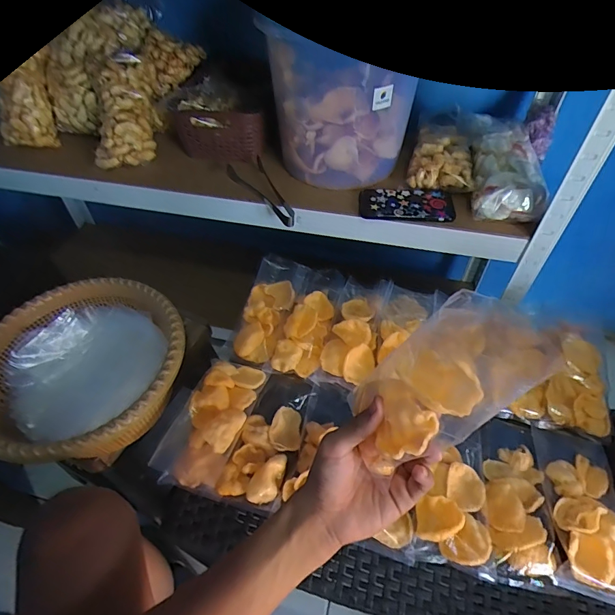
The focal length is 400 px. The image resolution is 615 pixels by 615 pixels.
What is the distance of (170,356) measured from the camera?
499 millimetres

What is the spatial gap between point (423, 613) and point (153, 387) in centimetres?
39.5

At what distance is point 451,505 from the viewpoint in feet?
1.55

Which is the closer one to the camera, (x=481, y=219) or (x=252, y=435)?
(x=252, y=435)

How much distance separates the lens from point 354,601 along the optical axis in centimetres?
45.0

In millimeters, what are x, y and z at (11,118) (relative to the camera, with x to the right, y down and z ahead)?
(-513, -328, 693)

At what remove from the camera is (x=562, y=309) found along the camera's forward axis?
3.633 feet

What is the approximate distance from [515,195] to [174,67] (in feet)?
2.07

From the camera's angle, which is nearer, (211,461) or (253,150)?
(211,461)

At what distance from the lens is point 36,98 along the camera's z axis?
2.299ft

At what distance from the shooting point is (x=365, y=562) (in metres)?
0.47

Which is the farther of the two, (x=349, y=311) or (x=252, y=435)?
(x=349, y=311)

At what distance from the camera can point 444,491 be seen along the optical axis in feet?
1.65

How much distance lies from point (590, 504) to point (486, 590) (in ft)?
0.54

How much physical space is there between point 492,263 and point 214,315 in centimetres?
81.6

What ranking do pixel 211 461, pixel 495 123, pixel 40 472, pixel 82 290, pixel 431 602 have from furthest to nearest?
pixel 40 472 > pixel 495 123 > pixel 82 290 > pixel 211 461 > pixel 431 602

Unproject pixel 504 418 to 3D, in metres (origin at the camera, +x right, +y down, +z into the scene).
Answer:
(0.274, 0.154, 0.554)

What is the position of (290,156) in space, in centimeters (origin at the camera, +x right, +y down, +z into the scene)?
(-2.9, -25.6, 67.7)

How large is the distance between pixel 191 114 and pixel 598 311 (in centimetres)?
110.2

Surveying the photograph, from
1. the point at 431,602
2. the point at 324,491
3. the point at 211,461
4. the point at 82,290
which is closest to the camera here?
the point at 324,491

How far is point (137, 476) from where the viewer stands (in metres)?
0.64

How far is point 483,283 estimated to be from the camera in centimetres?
98.1

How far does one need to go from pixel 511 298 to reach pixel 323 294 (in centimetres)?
31.4
